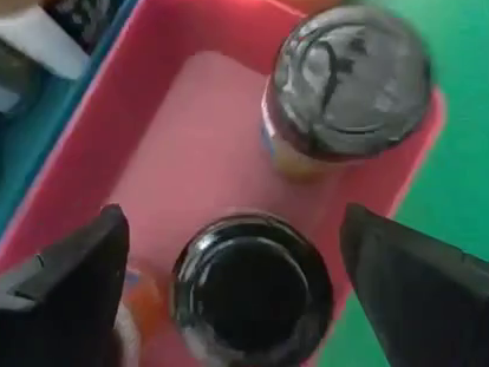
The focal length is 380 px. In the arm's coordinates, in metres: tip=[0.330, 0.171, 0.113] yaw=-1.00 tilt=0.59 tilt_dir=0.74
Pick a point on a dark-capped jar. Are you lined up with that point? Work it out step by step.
Dark-capped jar: at (253, 289)
Going straight down, the gripper lands at: (233, 225)
Error right in the picture ≈ 0.005 m
Error up in the picture ≈ -0.016 m
Picture right, in the arm's axes = (cos(yaw), sin(yaw)) = (cos(-1.00), sin(-1.00)) = (0.540, -0.841)
Picture up, in the arm's axes = (-sin(yaw), cos(yaw)) = (0.841, 0.540)
Move = error right · picture right + error up · picture up = 0.005 · (0.540, -0.841) + (-0.016) · (0.841, 0.540) = (-0.011, -0.013) m
Goal = tip + move = (0.330, 0.171) + (-0.011, -0.013) = (0.319, 0.158) m
Length of the move = √((-0.011)² + (-0.013)²) = 0.017 m
Lined up (within 0.02 m)? 0.017 < 0.02, so yes
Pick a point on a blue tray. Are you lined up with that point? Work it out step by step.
Blue tray: at (112, 13)
Going straight down, the gripper lands at: (233, 225)
Error right in the picture ≈ -0.055 m
Error up in the picture ≈ 0.101 m
Picture right, in the arm's axes = (cos(yaw), sin(yaw)) = (cos(-1.00), sin(-1.00)) = (0.540, -0.841)
Picture up, in the arm's axes = (-sin(yaw), cos(yaw)) = (0.841, 0.540)
Move = error right · picture right + error up · picture up = -0.055 · (0.540, -0.841) + 0.101 · (0.841, 0.540) = (0.055, 0.101) m
Goal = tip + move = (0.330, 0.171) + (0.055, 0.101) = (0.385, 0.272) m
Length of the move = √(0.055² + 0.101²) = 0.115 m
Lined up (within 0.02 m)? 0.115 ≥ 0.02, so no
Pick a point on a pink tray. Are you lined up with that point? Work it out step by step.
Pink tray: at (184, 107)
Going straight down, the gripper lands at: (233, 225)
Error right in the picture ≈ -0.029 m
Error up in the picture ≈ 0.072 m
Picture right, in the arm's axes = (cos(yaw), sin(yaw)) = (cos(-1.00), sin(-1.00)) = (0.540, -0.841)
Picture up, in the arm's axes = (-sin(yaw), cos(yaw)) = (0.841, 0.540)
Move = error right · picture right + error up · picture up = -0.029 · (0.540, -0.841) + 0.072 · (0.841, 0.540) = (0.045, 0.063) m
Goal = tip + move = (0.330, 0.171) + (0.045, 0.063) = (0.375, 0.234) m
Length of the move = √(0.045² + 0.063²) = 0.077 m
Lined up (within 0.02 m)? 0.077 ≥ 0.02, so no
